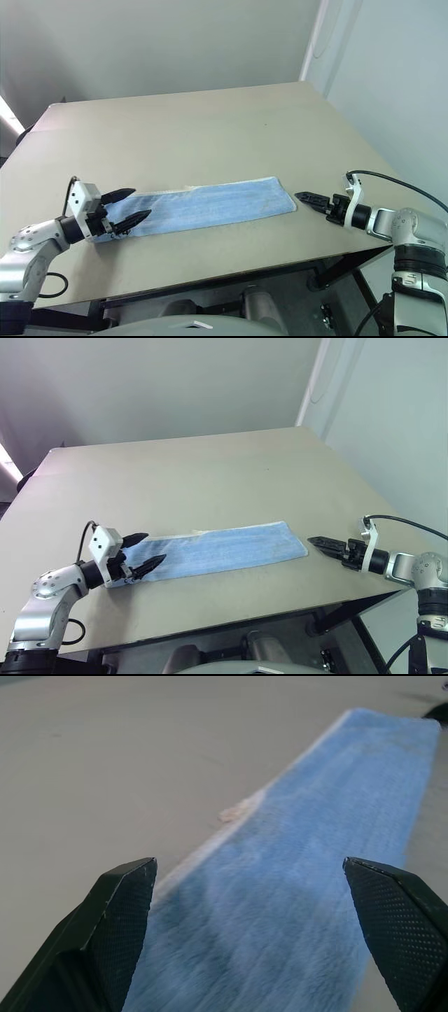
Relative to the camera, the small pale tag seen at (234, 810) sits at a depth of 21 cm.
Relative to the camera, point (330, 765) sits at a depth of 26 cm.
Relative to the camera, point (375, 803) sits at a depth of 22 cm.
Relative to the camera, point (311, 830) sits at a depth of 19 cm.
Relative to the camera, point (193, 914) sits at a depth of 13 cm.
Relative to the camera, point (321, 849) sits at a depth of 18 cm.
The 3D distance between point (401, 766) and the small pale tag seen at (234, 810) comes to 18 cm.
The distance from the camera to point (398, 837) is 19 cm.
